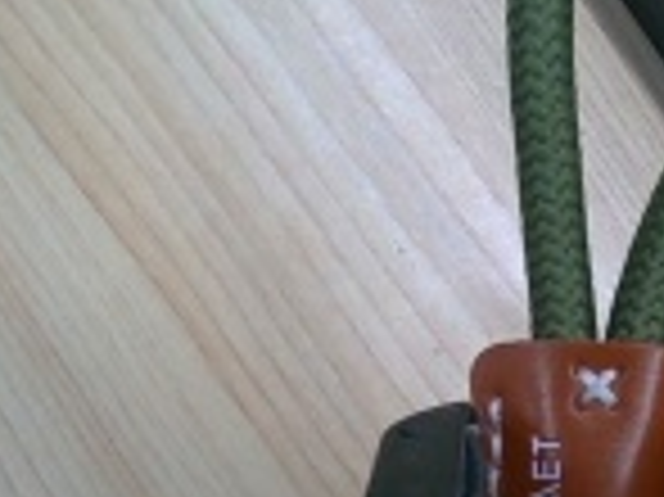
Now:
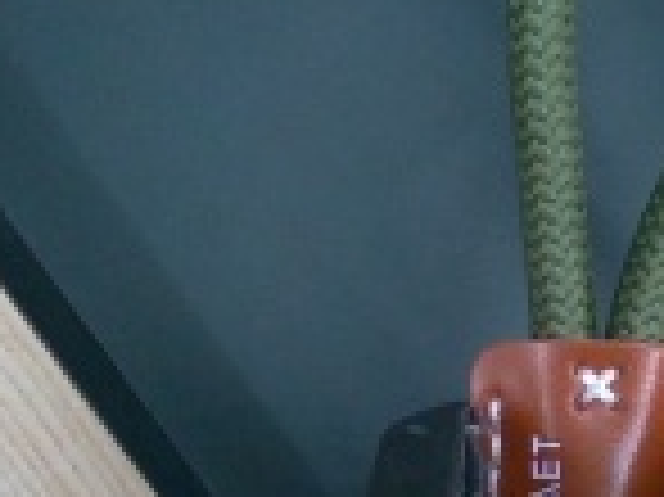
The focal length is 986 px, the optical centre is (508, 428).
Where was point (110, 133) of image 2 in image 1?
out of view
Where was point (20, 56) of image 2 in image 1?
out of view
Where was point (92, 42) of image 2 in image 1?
out of view
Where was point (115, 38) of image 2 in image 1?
out of view
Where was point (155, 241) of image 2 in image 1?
out of view
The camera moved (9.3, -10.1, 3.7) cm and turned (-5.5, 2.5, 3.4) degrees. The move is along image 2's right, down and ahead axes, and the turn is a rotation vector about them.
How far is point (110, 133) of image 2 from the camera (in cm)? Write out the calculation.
In image 1: out of view, so can't triangulate
Estimated depth: about 18.5 cm
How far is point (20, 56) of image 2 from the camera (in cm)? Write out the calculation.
In image 1: out of view, so can't triangulate
Estimated depth: about 18.4 cm
